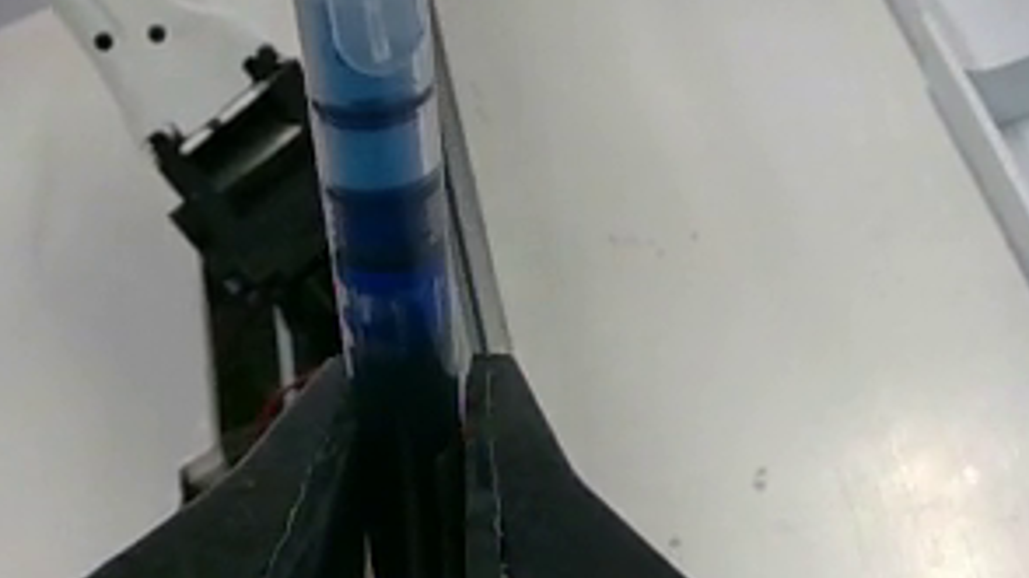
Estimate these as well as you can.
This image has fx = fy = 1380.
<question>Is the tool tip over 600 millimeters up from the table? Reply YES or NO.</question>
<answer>NO</answer>
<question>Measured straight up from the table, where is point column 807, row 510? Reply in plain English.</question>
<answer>Relative to the table, the height of point column 807, row 510 is 0 millimeters.</answer>
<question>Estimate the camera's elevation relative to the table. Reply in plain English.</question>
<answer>The lens's height over the table is 483 millimeters.</answer>
